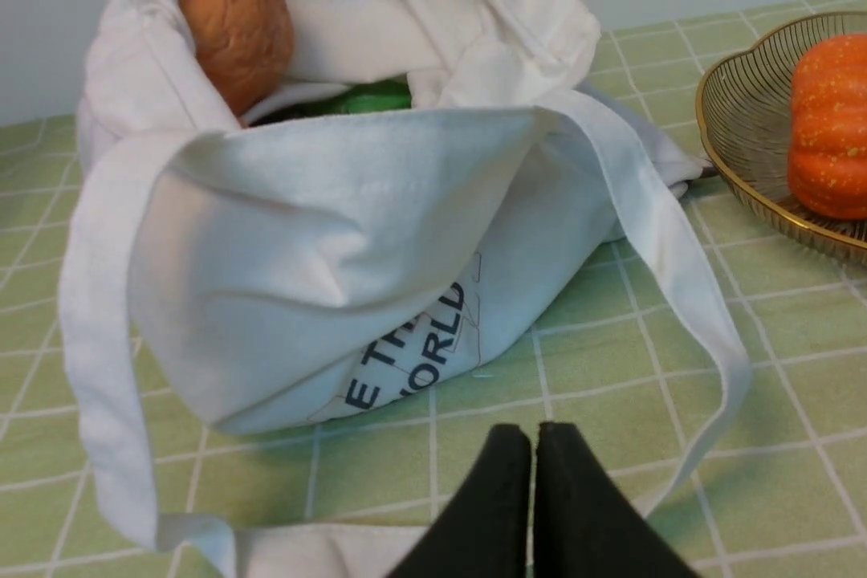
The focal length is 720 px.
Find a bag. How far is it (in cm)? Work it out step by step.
Location: (330, 255)
Opposite edges: (59, 289), (718, 289)
Size in the image = 718 - 59 = 659 px
Real size: about 19.2 cm
Depth = focal length * real size / size in the image = 720 * 19.2 / 659 = 21.0 cm
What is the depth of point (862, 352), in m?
0.295
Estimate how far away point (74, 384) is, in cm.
18.9
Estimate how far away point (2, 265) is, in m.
0.408
